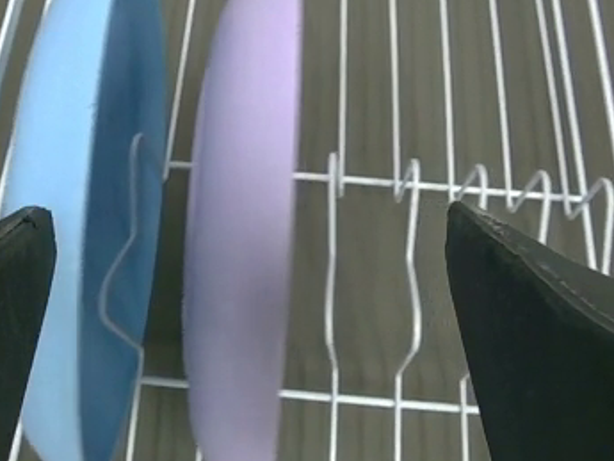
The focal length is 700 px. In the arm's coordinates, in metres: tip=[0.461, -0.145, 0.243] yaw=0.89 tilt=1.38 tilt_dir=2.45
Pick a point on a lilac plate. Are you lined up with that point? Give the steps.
Lilac plate: at (242, 239)
Spot straight below the gripper: (238, 266)
Offset right in the image ~ 0.001 m
Offset up in the image ~ 0.007 m
Image right, in the arm's axes = (cos(yaw), sin(yaw)) = (cos(0.89), sin(0.89)) = (0.629, 0.777)
Image up, in the arm's axes = (-sin(yaw), cos(yaw)) = (-0.777, 0.629)
Move = offset right * image right + offset up * image up = 0.001 * (0.629, 0.777) + 0.007 * (-0.777, 0.629) = (-0.005, 0.005) m
Target = tip + move = (0.461, -0.145) + (-0.005, 0.005) = (0.456, -0.140) m
Length of the move = sqrt((-0.005)**2 + 0.005**2) = 0.007 m
Lined up (within 0.02 m)? 0.007 < 0.02, so yes
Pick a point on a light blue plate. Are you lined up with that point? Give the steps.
Light blue plate: at (82, 221)
Spot straight below the gripper: (238, 266)
Offset right in the image ~ -0.040 m
Offset up in the image ~ 0.009 m
Image right, in the arm's axes = (cos(yaw), sin(yaw)) = (cos(0.89), sin(0.89)) = (0.629, 0.777)
Image up, in the arm's axes = (-sin(yaw), cos(yaw)) = (-0.777, 0.629)
Move = offset right * image right + offset up * image up = -0.040 * (0.629, 0.777) + 0.009 * (-0.777, 0.629) = (-0.032, -0.025) m
Target = tip + move = (0.461, -0.145) + (-0.032, -0.025) = (0.429, -0.170) m
Length of the move = sqrt((-0.032)**2 + (-0.025)**2) = 0.041 m
Lined up (within 0.02 m)? 0.041 >= 0.02, so no
